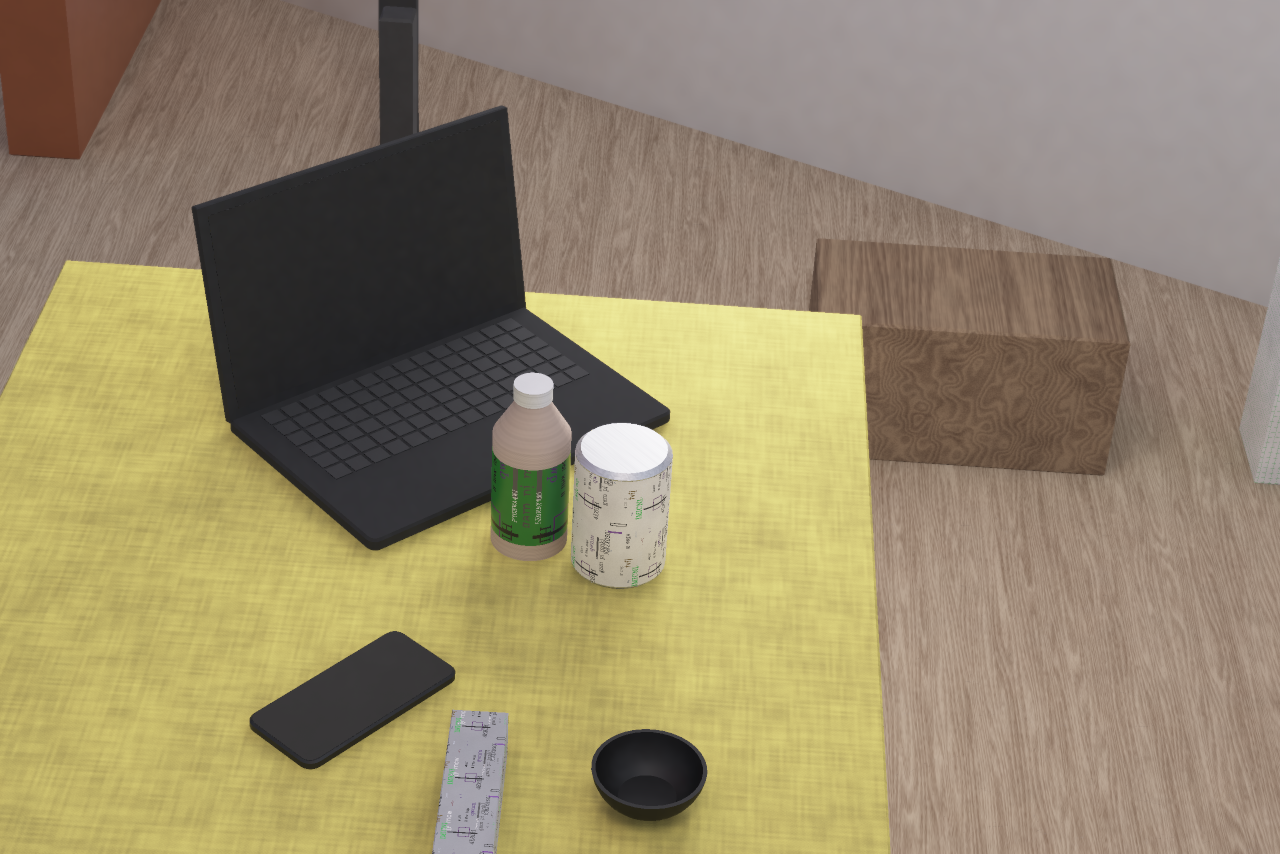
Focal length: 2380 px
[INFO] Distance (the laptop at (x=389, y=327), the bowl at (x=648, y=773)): 0.56 m
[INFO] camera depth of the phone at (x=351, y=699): 1.70 m
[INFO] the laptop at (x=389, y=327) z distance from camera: 2.05 m
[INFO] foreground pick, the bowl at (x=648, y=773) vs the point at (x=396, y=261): the bowl at (x=648, y=773)
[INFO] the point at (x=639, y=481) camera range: 1.77 m
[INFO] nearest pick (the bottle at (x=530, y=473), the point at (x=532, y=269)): the bottle at (x=530, y=473)
